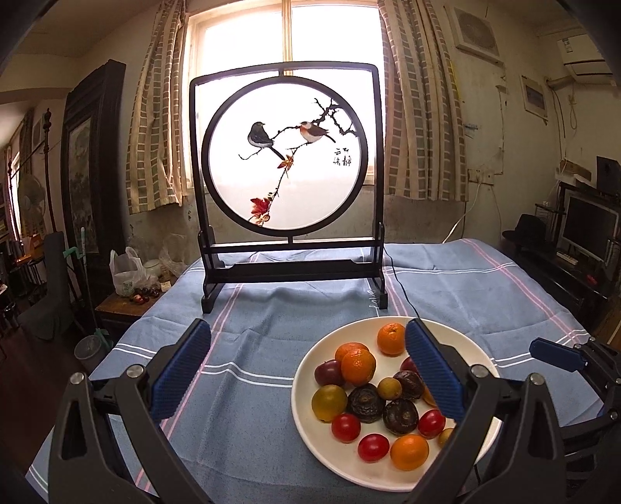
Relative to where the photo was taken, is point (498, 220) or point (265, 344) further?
point (498, 220)

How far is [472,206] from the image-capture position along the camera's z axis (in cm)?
102.6

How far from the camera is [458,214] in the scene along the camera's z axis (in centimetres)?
105.8

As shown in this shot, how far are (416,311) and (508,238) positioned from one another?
1.07 meters

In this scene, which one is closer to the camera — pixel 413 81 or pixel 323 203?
pixel 323 203

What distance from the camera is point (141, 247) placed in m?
1.24

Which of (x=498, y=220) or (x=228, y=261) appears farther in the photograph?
(x=498, y=220)

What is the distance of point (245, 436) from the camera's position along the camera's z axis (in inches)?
7.76

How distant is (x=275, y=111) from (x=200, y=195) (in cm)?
20.9

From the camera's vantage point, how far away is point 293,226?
44.3cm

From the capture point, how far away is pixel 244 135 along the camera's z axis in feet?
1.22

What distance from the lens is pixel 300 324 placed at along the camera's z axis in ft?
1.28

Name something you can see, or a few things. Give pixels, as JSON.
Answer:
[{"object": "black cable", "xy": [400, 287]}, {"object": "plate", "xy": [375, 468]}]

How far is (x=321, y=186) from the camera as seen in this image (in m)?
0.42

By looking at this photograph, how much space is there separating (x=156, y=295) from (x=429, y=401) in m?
1.15

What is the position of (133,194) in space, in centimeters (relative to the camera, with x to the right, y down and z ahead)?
(-80.7, -28.2, 87.0)

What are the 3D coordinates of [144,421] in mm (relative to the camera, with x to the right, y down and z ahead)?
(-44, 45, 41)

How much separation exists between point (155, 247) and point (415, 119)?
59.61 inches
